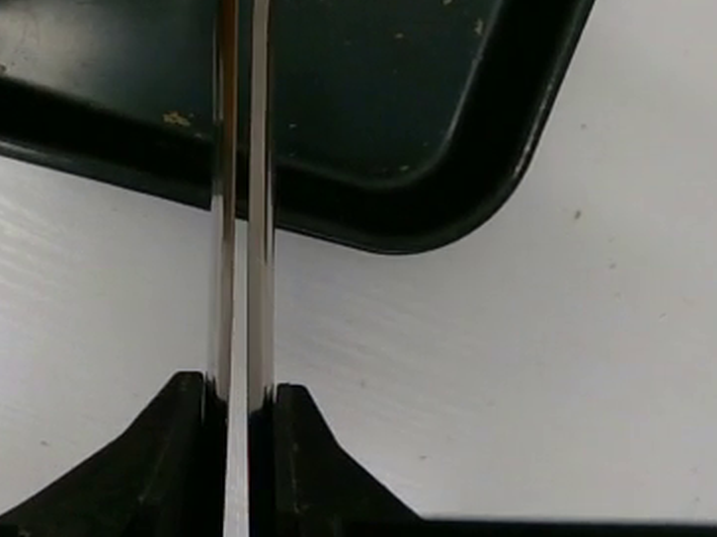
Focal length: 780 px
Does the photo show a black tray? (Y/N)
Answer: Y.
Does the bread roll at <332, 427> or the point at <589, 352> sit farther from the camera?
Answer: No bread roll in view, so I can't say.
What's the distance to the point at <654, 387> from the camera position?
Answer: 29.2cm.
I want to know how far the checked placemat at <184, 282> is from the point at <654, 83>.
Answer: No checked placemat in view, so I can't say.
